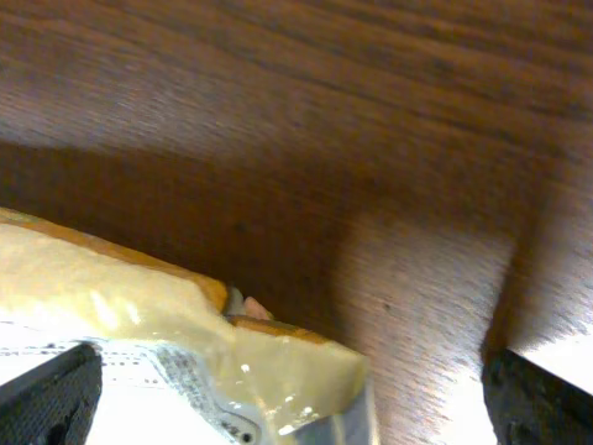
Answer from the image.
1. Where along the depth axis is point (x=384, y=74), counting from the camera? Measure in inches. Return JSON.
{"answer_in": 3.1}
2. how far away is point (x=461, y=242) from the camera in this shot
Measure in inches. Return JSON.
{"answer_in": 3.4}
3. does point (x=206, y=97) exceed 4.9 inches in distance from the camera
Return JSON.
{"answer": false}
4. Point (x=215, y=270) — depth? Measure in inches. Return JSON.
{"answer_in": 4.3}
